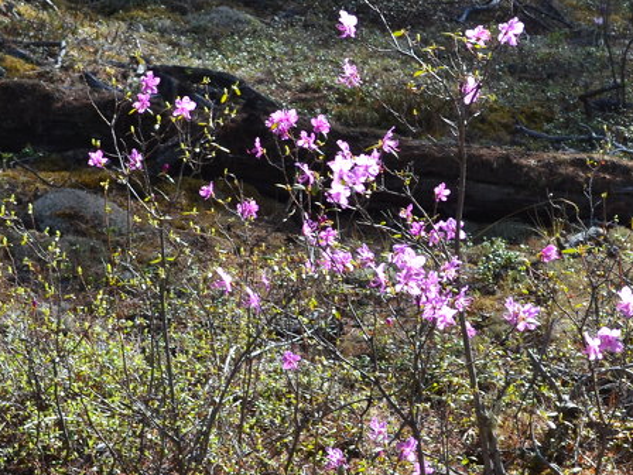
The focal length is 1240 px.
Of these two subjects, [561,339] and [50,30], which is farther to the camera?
[50,30]

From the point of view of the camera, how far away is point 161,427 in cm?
375

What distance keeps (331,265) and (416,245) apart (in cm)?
31

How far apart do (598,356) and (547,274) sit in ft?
7.53

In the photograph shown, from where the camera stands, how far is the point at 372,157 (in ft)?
10.0

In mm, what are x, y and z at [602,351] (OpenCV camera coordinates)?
(648, 258, 2776)

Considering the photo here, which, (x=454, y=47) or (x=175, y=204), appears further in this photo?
(x=175, y=204)

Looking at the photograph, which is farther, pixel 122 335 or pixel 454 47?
pixel 122 335

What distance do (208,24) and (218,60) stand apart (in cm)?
132

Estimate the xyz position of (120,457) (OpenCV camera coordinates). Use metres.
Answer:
(-0.60, 0.68, 3.79)

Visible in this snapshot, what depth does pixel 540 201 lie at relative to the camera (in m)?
6.30

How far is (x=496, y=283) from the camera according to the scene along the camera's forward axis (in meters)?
5.80

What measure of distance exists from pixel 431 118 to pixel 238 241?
186cm

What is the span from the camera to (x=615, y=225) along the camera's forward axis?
6.10m

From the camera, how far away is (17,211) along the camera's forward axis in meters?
6.07

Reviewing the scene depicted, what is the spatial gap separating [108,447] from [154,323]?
1.55 ft

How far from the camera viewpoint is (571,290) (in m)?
5.69

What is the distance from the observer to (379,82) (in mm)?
8305

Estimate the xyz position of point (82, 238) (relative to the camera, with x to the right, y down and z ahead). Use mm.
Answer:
(-1136, 6, 6049)

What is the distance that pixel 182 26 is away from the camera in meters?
9.67

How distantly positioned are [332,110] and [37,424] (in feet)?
13.1

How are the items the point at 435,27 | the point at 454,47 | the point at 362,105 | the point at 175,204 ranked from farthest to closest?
the point at 435,27 > the point at 362,105 > the point at 175,204 > the point at 454,47

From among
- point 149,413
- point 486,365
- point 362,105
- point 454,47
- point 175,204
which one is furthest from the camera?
point 362,105
